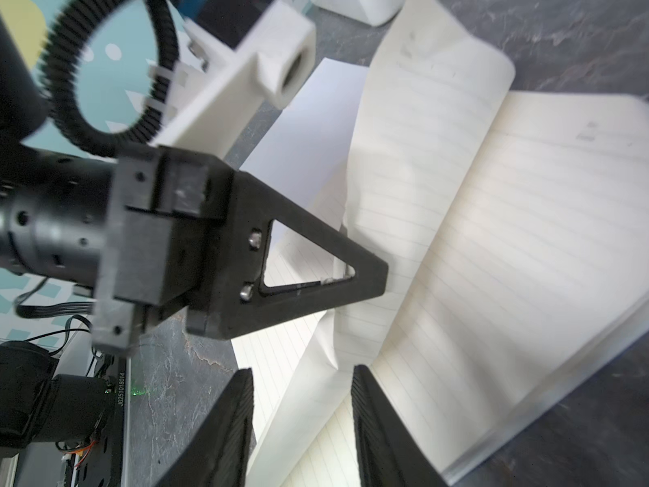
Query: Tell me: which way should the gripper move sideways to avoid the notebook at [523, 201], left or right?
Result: Left.
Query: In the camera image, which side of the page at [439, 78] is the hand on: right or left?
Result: Left.
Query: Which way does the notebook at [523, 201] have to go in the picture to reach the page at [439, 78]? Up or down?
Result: Up.
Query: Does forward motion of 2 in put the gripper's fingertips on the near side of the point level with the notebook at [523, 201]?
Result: Yes.
